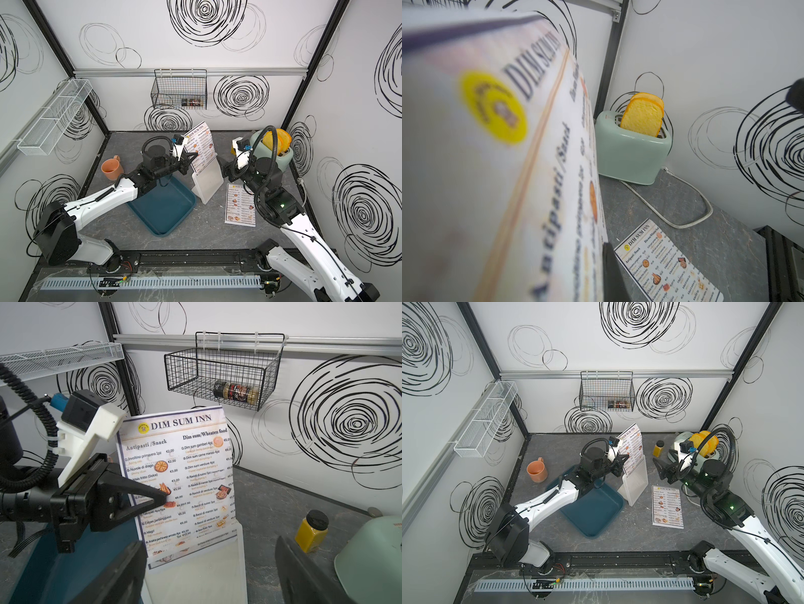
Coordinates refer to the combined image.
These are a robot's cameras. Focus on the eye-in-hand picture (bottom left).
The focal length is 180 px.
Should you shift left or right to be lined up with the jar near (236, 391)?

Right

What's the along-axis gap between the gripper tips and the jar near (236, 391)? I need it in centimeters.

35.6 cm

